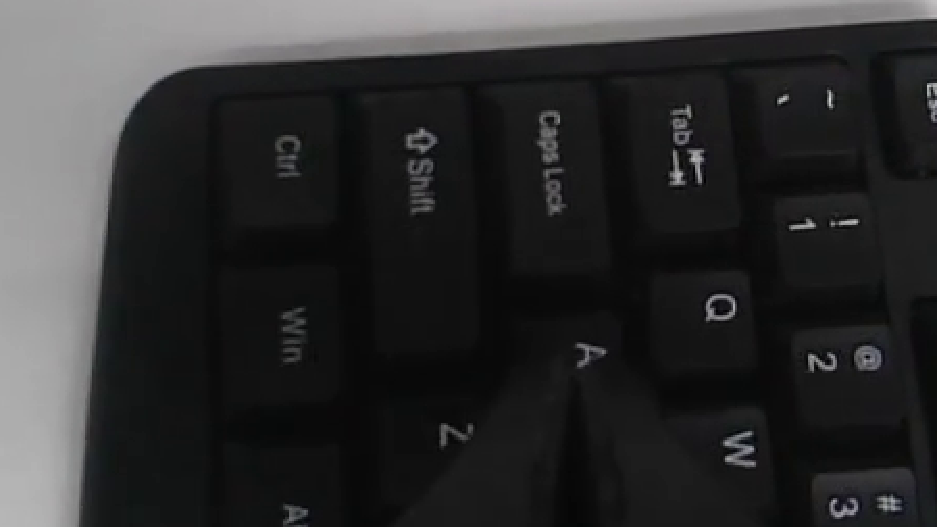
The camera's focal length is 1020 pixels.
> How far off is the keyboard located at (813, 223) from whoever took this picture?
About 14.6 centimetres.
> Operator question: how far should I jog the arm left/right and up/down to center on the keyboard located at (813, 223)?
Right: 3.5 centimetres, then up: 1.9 centimetres.
